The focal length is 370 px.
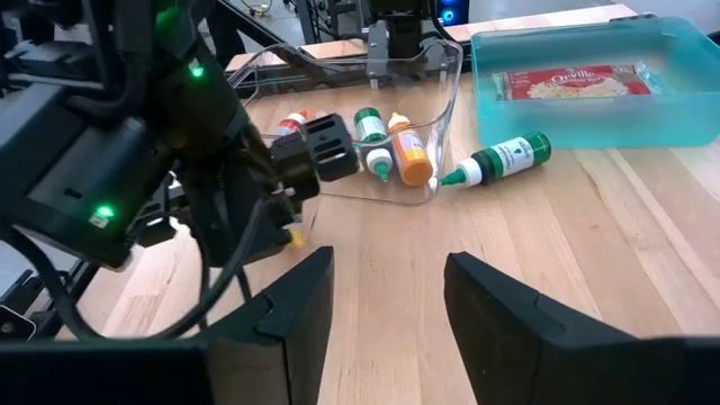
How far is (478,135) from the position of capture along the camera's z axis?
1.427 ft

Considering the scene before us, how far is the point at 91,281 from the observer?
1.231 ft

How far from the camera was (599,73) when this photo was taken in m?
0.48

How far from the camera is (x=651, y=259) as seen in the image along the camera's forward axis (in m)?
0.30

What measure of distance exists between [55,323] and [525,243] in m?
0.44

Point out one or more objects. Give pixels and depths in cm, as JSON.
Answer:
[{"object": "popcorn packet", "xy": [568, 80], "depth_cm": 48.3}, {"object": "teal tray", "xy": [665, 118], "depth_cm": 36.4}, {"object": "green-capped bottle", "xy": [502, 160], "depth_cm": 37.0}]

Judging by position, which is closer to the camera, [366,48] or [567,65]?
[567,65]

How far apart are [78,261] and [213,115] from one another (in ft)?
1.03

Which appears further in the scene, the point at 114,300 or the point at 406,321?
the point at 114,300

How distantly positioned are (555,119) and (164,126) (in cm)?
36.8

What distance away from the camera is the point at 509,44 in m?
0.51

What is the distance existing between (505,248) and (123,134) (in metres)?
0.30

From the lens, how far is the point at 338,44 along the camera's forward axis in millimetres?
694

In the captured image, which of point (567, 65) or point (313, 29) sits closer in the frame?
point (567, 65)

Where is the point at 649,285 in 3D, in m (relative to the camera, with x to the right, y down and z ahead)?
(0.230, 0.067, 0.286)

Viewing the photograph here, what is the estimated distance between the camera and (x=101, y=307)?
348 mm

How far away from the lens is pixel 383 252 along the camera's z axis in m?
0.35

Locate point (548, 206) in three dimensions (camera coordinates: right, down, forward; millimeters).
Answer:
(186, 6, 357)
